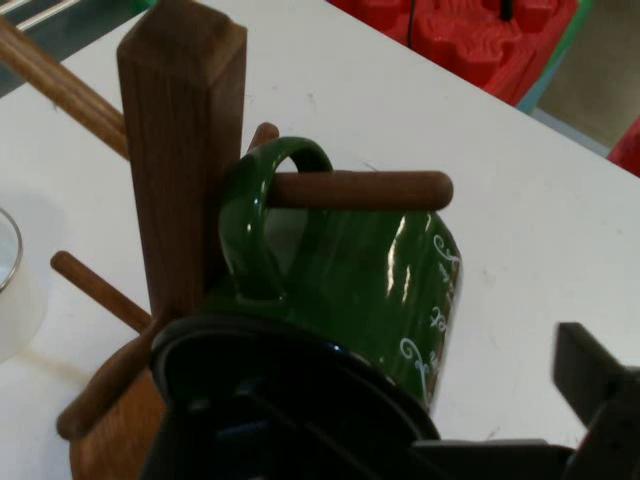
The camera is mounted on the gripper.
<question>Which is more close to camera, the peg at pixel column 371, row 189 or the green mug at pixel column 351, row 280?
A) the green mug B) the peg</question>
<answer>B</answer>
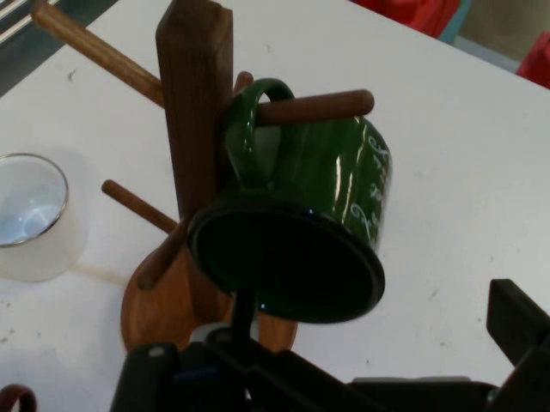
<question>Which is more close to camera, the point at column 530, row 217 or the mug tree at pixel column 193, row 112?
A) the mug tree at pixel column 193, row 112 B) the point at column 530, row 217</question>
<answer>A</answer>
